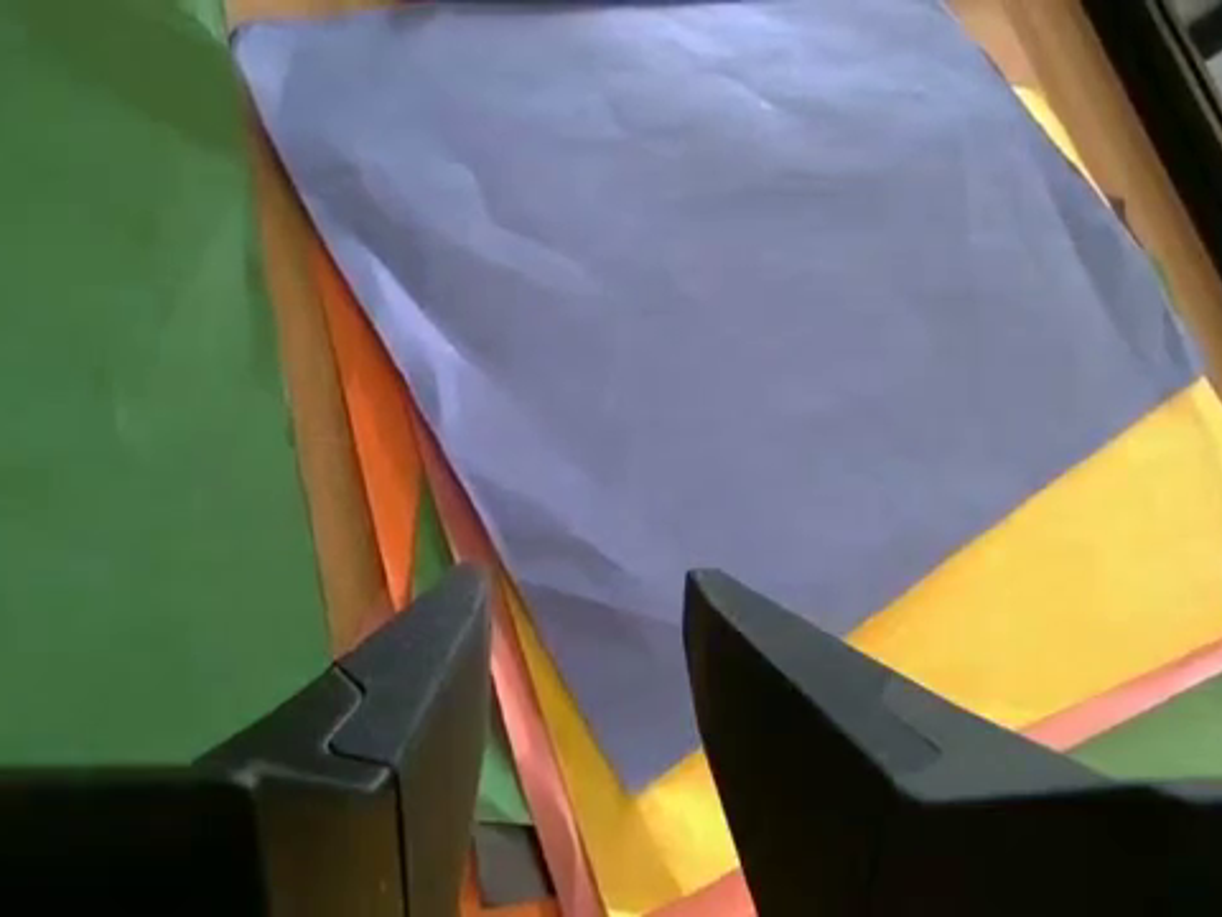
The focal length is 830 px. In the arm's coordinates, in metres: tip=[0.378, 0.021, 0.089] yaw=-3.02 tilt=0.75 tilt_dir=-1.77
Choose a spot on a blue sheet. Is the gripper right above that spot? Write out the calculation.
Blue sheet: at (721, 332)
Spot straight below the gripper: (443, 674)
Offset right in the image ≈ 0.086 m
Offset up in the image ≈ 0.106 m
Image right, in the arm's axes = (cos(yaw), sin(yaw)) = (cos(-3.02), sin(-3.02)) = (-0.993, -0.121)
Image up, in the arm's axes = (-sin(yaw), cos(yaw)) = (0.121, -0.993)
Move = offset right · image right + offset up · image up = 0.086 · (-0.993, -0.121) + 0.106 · (0.121, -0.993) = (-0.073, -0.116) m
Target = tip + move = (0.378, 0.021) + (-0.073, -0.116) = (0.305, -0.095) m
Distance to move = √((-0.073)² + (-0.116)²) = 0.137 m
Lined up (within 0.02 m)? 0.137 ≥ 0.02, so no
